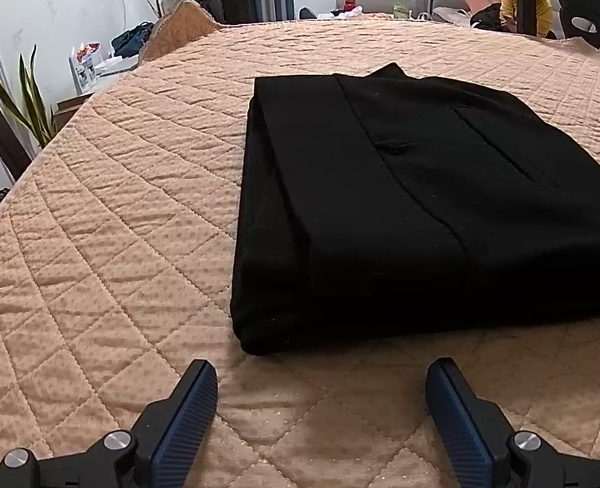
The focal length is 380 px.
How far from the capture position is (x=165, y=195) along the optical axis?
0.206 m

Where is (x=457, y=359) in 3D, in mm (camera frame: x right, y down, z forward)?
(55, 40, 120)

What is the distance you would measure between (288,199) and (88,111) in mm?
305

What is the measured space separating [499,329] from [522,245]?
34 millimetres

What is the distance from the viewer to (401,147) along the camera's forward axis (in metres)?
0.173

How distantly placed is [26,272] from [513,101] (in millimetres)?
338

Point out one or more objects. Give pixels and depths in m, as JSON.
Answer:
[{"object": "quilted tan tablecloth", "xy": [92, 236], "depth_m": 0.186}, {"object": "black pants", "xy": [434, 206], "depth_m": 0.136}, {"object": "plant", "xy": [25, 95], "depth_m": 1.194}]

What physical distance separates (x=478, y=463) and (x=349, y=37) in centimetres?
52.3

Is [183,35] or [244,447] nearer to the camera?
[244,447]

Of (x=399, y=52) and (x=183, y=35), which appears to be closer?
(x=399, y=52)

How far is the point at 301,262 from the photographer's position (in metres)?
0.120

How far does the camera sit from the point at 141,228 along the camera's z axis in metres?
0.186

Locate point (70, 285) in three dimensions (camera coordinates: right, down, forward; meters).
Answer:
(-0.114, 0.019, 0.160)

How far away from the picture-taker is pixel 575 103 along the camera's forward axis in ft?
0.999

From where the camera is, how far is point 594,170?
0.161 meters

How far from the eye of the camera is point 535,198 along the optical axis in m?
0.135

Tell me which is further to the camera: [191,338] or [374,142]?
[374,142]

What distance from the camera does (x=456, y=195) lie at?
0.464 ft
